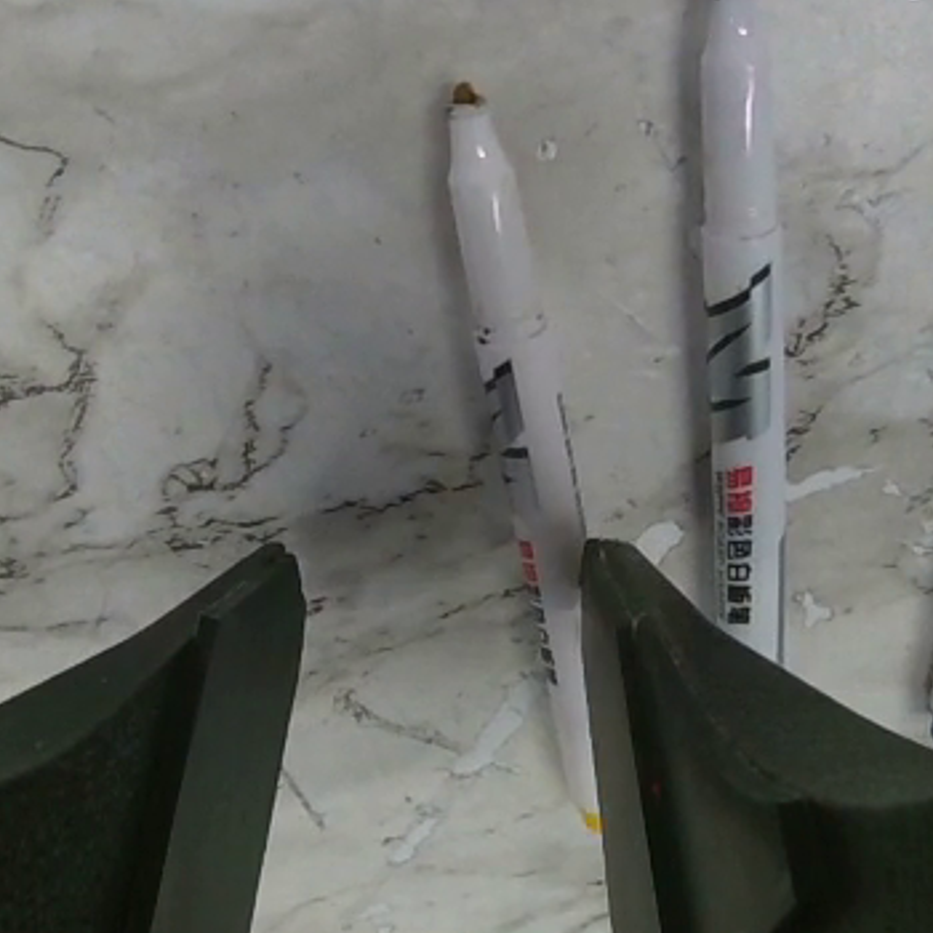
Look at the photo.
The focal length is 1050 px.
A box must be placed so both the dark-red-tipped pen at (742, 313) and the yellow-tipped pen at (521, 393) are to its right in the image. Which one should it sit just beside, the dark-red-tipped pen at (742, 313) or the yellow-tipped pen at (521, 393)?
the yellow-tipped pen
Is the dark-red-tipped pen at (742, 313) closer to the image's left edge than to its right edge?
no
